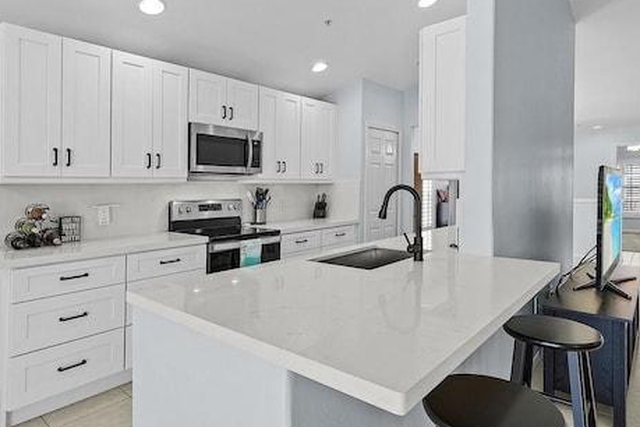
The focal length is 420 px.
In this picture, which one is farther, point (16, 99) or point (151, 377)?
point (16, 99)

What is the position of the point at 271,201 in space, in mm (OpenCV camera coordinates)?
(-530, -133, 4541)

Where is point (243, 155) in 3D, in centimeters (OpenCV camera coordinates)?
(-70, -53, 380)

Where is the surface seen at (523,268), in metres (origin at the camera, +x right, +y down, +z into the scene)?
(0.81, 0.22, 1.71)

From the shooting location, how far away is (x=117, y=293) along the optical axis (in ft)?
8.73

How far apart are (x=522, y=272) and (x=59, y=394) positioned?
256cm

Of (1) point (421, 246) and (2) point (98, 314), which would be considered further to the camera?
(2) point (98, 314)

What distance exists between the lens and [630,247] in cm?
888

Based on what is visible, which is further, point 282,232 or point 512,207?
point 282,232

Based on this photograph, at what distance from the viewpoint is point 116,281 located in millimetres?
2656

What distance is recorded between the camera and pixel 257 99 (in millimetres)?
3923

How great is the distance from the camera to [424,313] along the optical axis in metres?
1.09

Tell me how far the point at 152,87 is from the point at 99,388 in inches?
82.6

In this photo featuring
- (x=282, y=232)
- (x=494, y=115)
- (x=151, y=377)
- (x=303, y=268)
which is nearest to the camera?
(x=151, y=377)

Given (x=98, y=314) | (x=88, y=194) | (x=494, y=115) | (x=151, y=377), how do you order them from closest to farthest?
(x=151, y=377), (x=494, y=115), (x=98, y=314), (x=88, y=194)

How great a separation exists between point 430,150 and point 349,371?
184 cm

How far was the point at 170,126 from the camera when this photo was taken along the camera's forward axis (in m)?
3.22

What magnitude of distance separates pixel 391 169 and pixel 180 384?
14.6 ft

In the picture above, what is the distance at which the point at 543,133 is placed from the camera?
2.88 metres

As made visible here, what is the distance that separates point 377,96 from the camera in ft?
16.4

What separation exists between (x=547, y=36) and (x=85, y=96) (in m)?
3.13

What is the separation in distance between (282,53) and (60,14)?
180 cm

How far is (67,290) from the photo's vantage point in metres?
2.43
